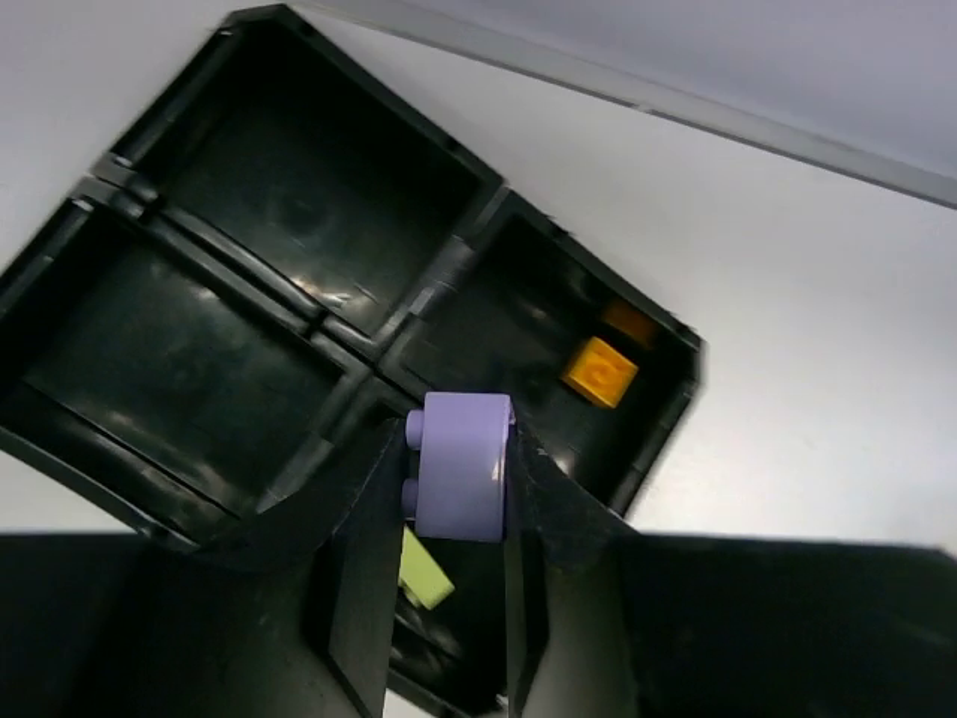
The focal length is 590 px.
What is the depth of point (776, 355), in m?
0.43
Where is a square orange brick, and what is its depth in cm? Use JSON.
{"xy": [600, 373], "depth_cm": 36.8}
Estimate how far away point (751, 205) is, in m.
0.43
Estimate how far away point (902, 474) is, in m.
0.45
